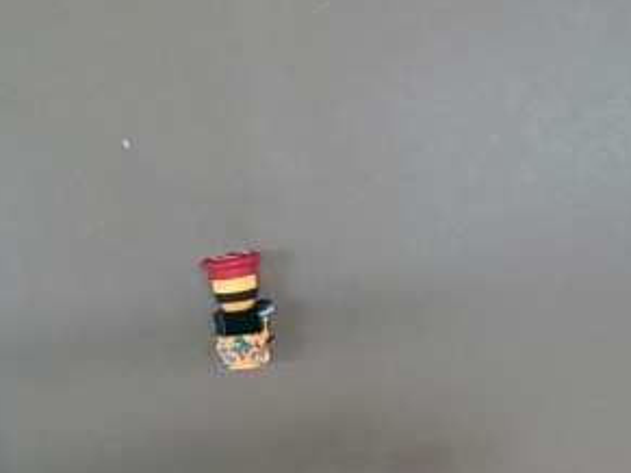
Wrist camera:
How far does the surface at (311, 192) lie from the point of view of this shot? about 58.9 cm
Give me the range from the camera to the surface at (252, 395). about 60.1 cm
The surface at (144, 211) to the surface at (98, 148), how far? about 5.2 cm
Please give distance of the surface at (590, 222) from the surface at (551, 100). about 8.7 cm
